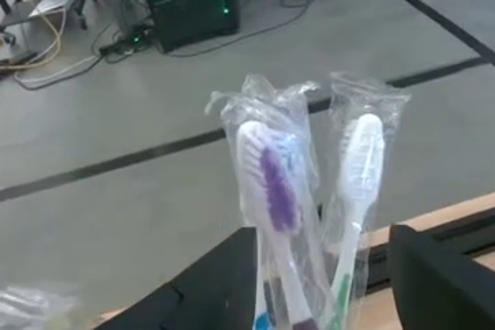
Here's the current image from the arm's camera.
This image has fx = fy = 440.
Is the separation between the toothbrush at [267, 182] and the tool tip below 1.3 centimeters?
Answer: No
